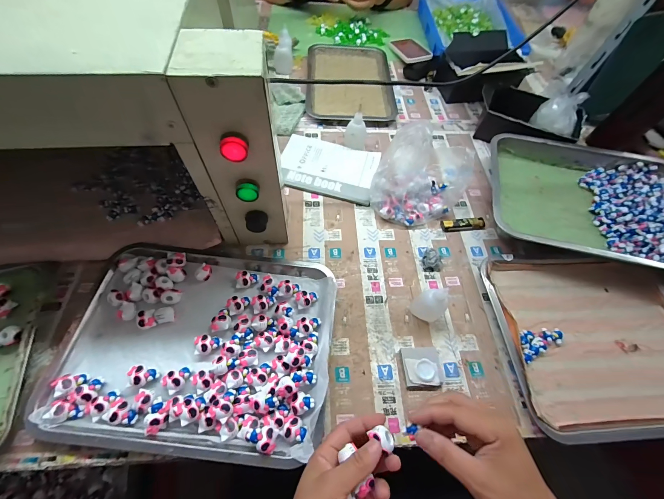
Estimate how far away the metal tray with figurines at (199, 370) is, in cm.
39.6
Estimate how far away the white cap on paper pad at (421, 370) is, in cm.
39.7
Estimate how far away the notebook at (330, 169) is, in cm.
58.2
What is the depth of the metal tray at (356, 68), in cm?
73.8
